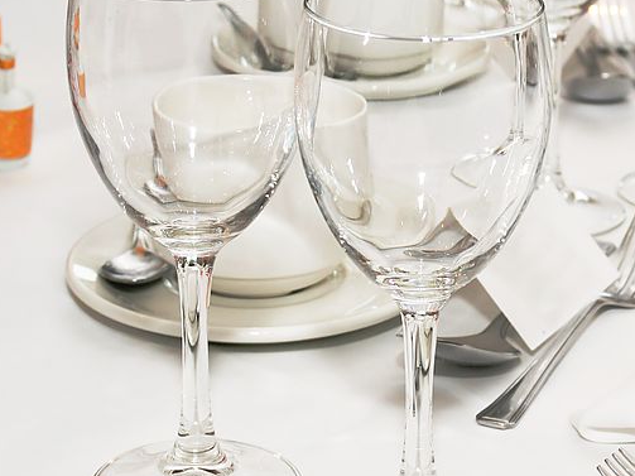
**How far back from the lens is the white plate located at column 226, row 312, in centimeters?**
I'd estimate 84.6 centimeters.

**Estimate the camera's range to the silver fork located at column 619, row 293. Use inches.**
That's 34.6 inches.

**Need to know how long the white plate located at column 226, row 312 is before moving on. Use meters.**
Best guess, 0.132 meters.

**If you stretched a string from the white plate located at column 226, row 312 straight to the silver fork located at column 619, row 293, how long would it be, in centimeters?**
16.3 centimeters

